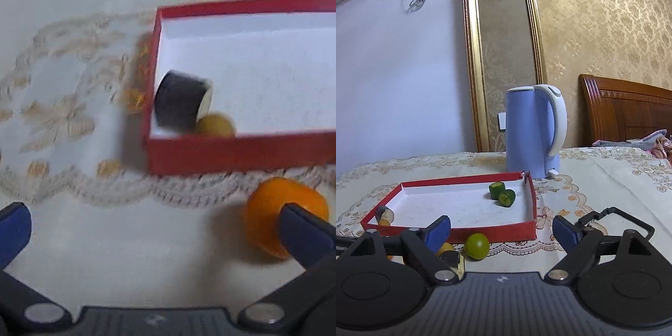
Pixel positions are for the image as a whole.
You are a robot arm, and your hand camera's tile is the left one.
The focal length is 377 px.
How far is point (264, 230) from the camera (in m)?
0.158
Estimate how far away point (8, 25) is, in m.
0.470
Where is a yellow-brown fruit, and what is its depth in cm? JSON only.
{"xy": [215, 125], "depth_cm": 22.7}
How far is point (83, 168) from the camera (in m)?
0.244
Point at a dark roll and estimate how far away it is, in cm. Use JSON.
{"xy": [181, 98], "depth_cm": 24.3}
